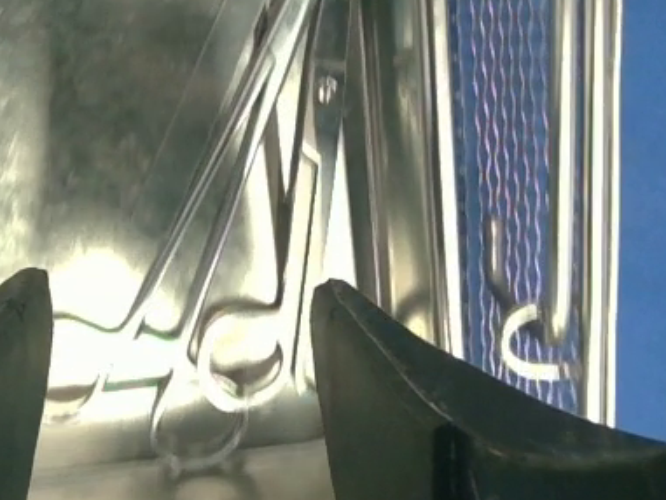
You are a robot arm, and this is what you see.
In this image, the depth of the spot at pixel [21, 4] is roughly 7.0 in.
In this image, the depth of the spot at pixel [555, 180] is roughly 6.1 in.
In this image, the depth of the spot at pixel [88, 399] is roughly 8.4 in.
